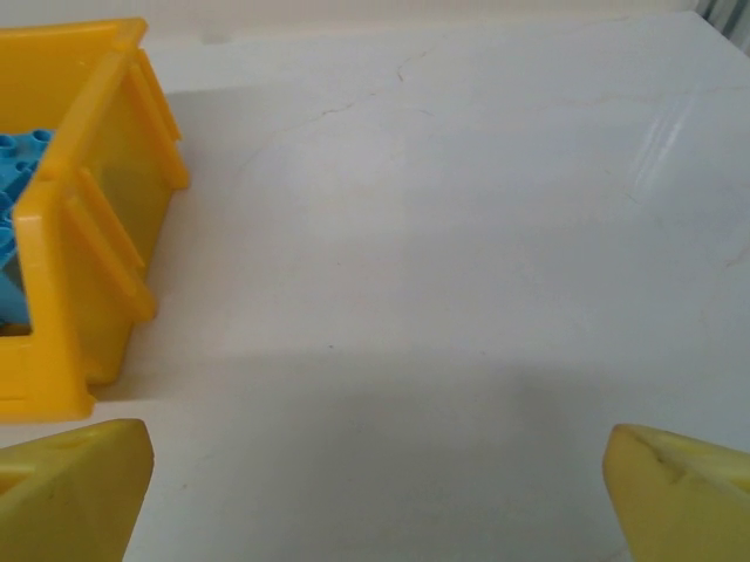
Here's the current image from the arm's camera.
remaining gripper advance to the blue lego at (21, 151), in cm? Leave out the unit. 14.4
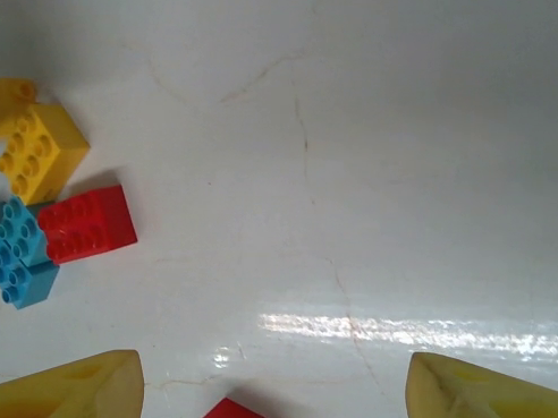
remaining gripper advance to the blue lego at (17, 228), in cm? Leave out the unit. 15.3
